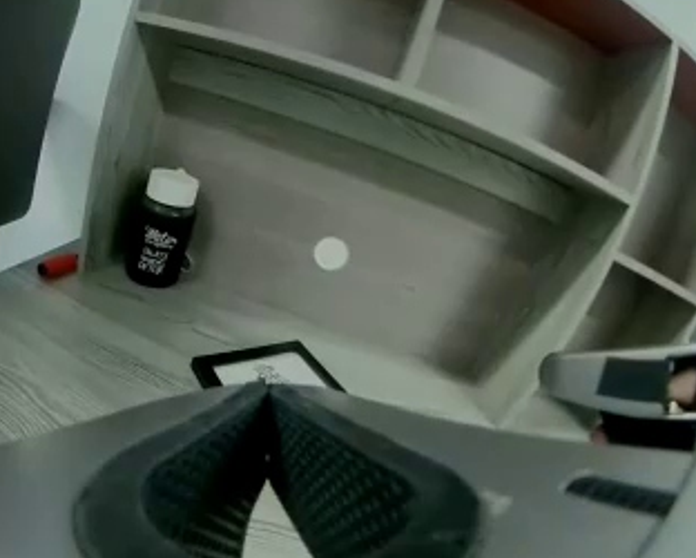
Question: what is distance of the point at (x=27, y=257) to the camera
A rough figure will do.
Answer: Around 476 mm

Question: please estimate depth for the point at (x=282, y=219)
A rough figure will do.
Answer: Around 474 mm

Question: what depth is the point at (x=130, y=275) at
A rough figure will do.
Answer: Around 399 mm

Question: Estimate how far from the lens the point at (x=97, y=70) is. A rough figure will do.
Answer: Around 362 mm

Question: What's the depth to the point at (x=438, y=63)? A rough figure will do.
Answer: Around 400 mm

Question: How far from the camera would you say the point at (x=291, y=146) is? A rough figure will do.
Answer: Around 432 mm

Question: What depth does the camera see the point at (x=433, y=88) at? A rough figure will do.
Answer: Around 413 mm

